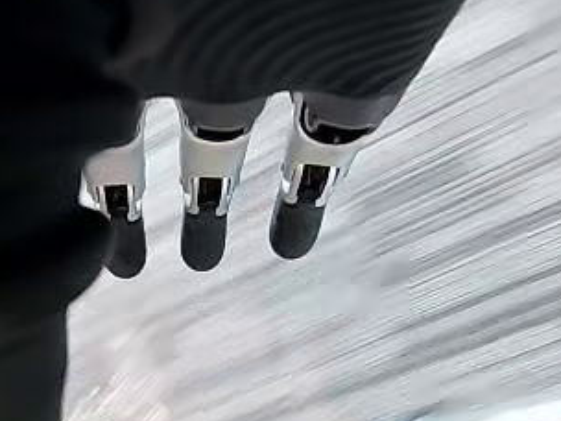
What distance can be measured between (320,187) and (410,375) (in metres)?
0.41

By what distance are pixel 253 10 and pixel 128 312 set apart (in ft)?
1.81

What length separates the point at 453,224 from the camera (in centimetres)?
56.8

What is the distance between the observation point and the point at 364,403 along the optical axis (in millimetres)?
531

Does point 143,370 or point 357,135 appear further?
point 143,370

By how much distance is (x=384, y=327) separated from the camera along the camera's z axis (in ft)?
1.80

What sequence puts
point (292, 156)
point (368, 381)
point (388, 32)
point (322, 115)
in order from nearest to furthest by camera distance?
point (388, 32) < point (322, 115) < point (292, 156) < point (368, 381)

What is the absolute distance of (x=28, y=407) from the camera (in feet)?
0.18

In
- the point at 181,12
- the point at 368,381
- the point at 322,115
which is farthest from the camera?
the point at 368,381

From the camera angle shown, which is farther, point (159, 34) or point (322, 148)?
point (322, 148)

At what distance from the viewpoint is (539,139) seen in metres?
0.58

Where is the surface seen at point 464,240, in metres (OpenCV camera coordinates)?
(0.164, 0.032, 0.563)

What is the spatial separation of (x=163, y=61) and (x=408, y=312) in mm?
503

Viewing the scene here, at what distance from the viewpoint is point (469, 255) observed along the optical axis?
0.56m

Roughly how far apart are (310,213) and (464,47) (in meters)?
0.48

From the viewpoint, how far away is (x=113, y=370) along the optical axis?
1.882ft

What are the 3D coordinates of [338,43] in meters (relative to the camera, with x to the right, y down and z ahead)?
(0.008, -0.024, 0.092)

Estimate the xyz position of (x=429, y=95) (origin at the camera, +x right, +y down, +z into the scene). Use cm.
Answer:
(13.6, -10.5, 60.4)

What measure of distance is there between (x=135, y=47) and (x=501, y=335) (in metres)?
0.53

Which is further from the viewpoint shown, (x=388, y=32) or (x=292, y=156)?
(x=292, y=156)

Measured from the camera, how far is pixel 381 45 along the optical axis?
9.7 cm

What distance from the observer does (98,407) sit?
0.57m

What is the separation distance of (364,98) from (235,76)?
0.126 ft
